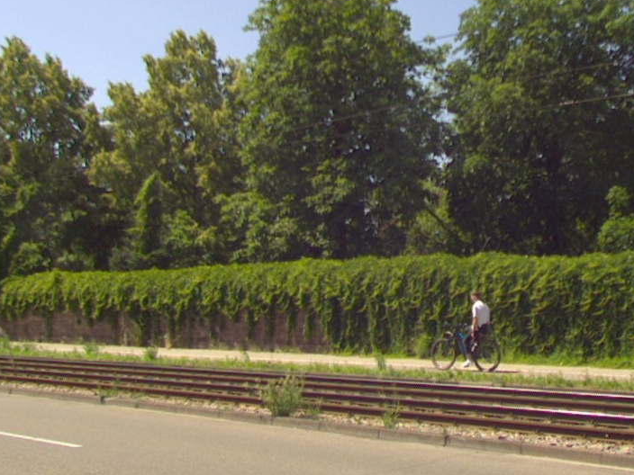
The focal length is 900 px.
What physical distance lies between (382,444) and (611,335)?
13.0 meters

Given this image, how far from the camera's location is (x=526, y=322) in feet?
76.4

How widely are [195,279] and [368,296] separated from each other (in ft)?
27.4

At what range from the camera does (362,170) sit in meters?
35.2

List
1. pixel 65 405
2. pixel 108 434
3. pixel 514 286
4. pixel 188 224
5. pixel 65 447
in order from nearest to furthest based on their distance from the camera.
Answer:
pixel 65 447
pixel 108 434
pixel 65 405
pixel 514 286
pixel 188 224

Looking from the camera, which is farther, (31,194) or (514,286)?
(31,194)

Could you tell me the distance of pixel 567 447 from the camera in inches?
381

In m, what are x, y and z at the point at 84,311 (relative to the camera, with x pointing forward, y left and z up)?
(37.23, 9.51, -3.00)

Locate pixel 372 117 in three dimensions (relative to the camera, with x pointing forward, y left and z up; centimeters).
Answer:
(3385, -209, 434)

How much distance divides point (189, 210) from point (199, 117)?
4.36 m

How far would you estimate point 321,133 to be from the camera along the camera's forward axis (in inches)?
1282

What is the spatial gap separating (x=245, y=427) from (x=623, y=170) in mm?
27448

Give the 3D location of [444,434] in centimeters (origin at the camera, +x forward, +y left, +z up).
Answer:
(1074, -155, -232)

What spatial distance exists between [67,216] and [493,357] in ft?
97.9

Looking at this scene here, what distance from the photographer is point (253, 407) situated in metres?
14.9

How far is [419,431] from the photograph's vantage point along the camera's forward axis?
36.9 feet

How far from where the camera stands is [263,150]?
112ft

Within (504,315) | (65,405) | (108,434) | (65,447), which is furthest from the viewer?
(504,315)

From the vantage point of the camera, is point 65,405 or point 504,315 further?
point 504,315

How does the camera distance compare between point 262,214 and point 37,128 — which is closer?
point 262,214

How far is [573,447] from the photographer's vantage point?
9.61 meters

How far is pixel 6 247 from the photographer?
43482 millimetres

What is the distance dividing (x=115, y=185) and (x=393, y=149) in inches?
698
